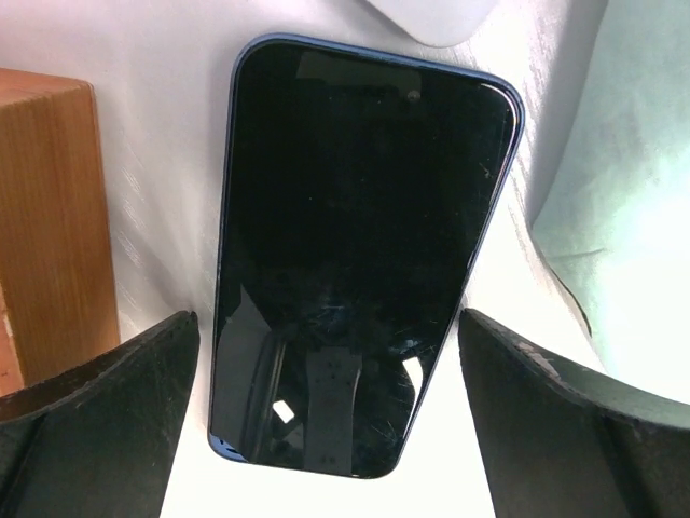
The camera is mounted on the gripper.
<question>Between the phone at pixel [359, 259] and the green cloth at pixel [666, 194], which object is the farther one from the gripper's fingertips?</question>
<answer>green cloth</answer>
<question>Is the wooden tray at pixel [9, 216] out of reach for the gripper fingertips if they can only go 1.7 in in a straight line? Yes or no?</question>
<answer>yes</answer>
